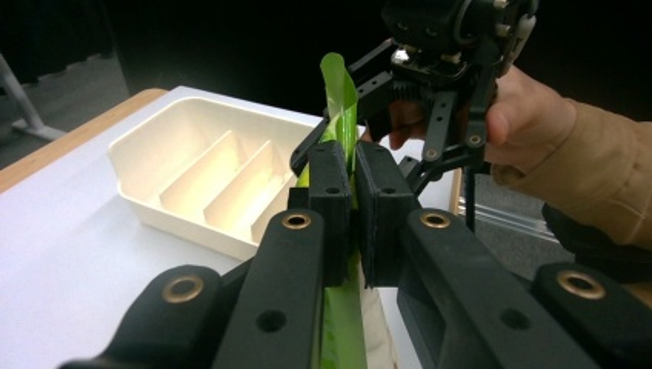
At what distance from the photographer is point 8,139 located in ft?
5.201

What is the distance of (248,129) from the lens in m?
0.399

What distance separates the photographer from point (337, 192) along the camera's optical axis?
0.288 feet

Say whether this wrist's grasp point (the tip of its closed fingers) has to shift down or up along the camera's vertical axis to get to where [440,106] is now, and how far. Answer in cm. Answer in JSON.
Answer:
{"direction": "up", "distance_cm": 3.9}

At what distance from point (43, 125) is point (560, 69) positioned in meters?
2.081

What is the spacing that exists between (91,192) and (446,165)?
41.8cm

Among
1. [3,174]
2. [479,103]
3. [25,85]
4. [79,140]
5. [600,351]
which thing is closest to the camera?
[600,351]

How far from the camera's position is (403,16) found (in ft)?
0.625

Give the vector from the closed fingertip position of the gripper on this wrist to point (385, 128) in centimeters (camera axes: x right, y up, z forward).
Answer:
(4.1, 3.9, 15.0)

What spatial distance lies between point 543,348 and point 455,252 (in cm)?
2.2

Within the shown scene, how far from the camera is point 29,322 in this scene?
0.934ft

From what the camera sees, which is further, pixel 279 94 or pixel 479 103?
pixel 279 94

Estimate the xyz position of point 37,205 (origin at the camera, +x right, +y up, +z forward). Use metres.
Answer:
(-0.337, -0.024, 0.386)

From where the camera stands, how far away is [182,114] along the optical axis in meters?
0.405

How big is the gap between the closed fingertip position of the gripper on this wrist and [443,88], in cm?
12.2

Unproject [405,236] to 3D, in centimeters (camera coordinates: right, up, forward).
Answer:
(1.9, -1.2, 7.9)

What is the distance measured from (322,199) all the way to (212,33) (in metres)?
1.241

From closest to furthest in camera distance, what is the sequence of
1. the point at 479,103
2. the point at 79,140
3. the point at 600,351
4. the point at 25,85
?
1. the point at 600,351
2. the point at 479,103
3. the point at 79,140
4. the point at 25,85

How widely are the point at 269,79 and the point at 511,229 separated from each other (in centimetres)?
100.1

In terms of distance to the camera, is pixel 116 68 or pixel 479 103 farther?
pixel 116 68

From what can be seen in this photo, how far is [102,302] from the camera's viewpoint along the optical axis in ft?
0.987

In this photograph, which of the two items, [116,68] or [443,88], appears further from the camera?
[116,68]

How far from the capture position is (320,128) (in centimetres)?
20.8

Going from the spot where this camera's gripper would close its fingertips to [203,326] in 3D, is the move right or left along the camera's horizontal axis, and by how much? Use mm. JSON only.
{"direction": "left", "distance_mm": 24}

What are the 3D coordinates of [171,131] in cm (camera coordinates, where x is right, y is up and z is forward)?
(-18.4, 6.4, 39.6)

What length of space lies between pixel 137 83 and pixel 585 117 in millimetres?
1600

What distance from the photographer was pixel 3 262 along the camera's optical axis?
1.075ft
